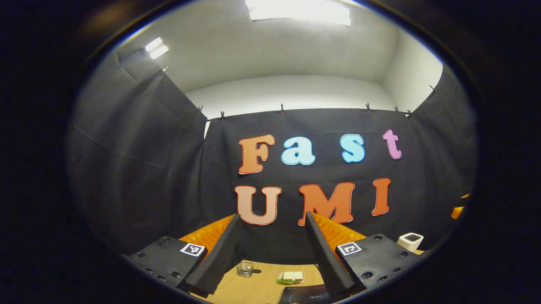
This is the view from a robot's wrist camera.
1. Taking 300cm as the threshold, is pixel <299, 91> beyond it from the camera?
no
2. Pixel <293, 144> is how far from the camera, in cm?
87.8cm
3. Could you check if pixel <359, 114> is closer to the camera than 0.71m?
no
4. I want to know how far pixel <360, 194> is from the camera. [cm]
62.0cm
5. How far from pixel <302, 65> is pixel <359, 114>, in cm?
156.0cm
